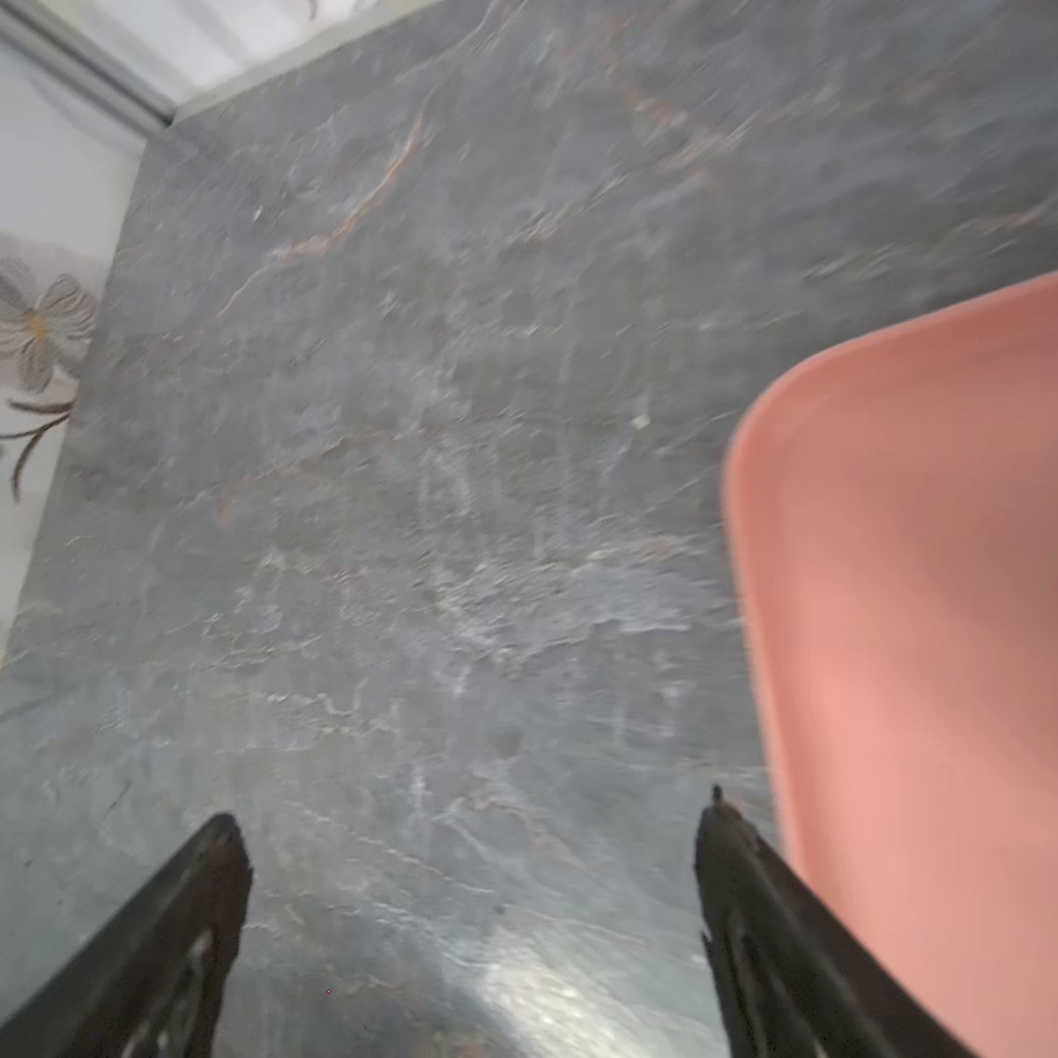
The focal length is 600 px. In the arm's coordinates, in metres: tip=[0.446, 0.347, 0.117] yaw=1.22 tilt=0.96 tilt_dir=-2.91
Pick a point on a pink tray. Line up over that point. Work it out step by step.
Pink tray: at (1019, 642)
Where the gripper would land: (679, 781)
Gap right in the picture ~ 0.079 m
Gap up in the picture ~ 0.031 m
Picture right, in the arm's axes = (cos(yaw), sin(yaw)) = (cos(1.22), sin(1.22)) = (0.344, 0.939)
Picture up, in the arm's axes = (-sin(yaw), cos(yaw)) = (-0.939, 0.344)
Move = gap right * picture right + gap up * picture up = 0.079 * (0.344, 0.939) + 0.031 * (-0.939, 0.344) = (-0.002, 0.085) m
Target = tip + move = (0.446, 0.347) + (-0.002, 0.085) = (0.444, 0.432) m
Length of the move = sqrt((-0.002)**2 + 0.085**2) = 0.085 m
Lined up already (within 0.02 m)? 0.085 >= 0.02, so no
